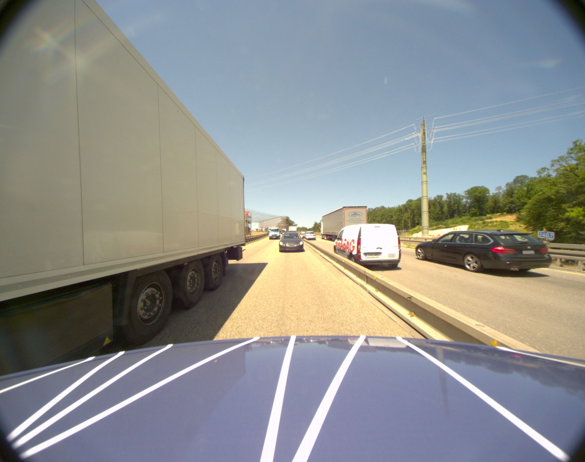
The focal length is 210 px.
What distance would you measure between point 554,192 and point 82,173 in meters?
67.9

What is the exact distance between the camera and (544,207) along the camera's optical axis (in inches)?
1798

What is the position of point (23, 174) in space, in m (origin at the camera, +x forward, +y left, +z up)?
(1.55, 2.04, 0.45)

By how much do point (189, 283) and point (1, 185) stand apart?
313 centimetres

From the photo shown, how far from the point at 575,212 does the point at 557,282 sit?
56.3 meters

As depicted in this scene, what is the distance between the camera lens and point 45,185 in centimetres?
169

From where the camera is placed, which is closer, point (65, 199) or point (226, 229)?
point (65, 199)

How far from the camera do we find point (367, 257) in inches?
250

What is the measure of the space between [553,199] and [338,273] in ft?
224

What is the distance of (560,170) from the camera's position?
42259 mm

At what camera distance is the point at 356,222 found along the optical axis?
20495mm

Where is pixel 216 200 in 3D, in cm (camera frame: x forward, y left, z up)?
(549, 206, 87)

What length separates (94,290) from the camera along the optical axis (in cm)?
208

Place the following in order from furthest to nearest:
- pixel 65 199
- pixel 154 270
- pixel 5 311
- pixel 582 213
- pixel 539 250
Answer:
1. pixel 582 213
2. pixel 539 250
3. pixel 154 270
4. pixel 65 199
5. pixel 5 311

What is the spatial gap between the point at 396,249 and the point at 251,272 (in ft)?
18.1

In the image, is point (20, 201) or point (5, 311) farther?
point (20, 201)

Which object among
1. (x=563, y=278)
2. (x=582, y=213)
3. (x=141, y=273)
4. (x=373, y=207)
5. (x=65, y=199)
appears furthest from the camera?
(x=582, y=213)

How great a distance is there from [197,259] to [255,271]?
4408mm

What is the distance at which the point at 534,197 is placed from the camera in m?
51.2

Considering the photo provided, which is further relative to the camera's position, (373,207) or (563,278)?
(373,207)

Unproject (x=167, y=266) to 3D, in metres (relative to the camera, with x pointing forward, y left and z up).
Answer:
(3.36, 2.06, -0.55)

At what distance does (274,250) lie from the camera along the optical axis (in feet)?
58.6

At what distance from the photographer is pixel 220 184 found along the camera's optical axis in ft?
19.2
